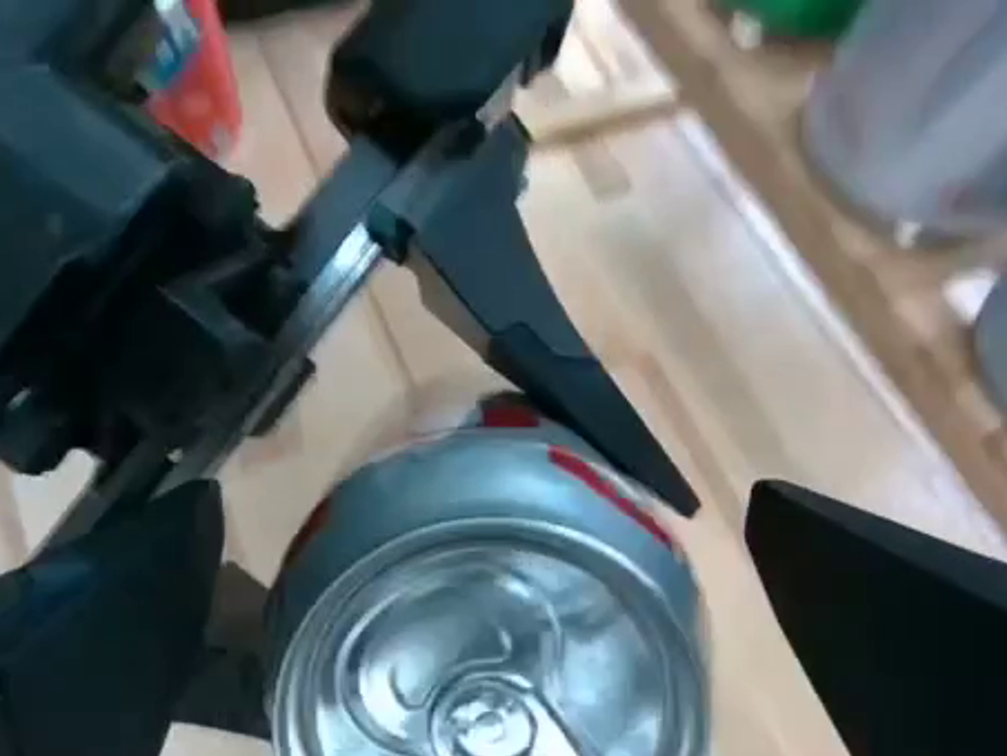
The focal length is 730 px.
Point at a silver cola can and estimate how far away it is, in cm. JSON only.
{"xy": [487, 637], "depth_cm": 9.5}
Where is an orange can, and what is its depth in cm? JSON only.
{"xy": [190, 78], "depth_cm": 35.0}
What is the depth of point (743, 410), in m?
0.353
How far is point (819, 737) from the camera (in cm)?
29.3
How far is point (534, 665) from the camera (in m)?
0.095
